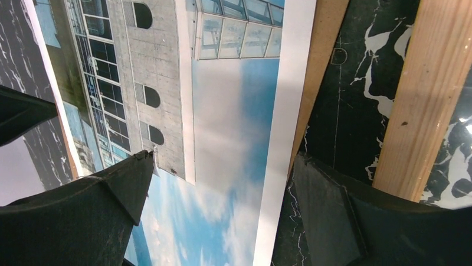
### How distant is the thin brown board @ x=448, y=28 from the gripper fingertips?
Something like 11.6 centimeters.

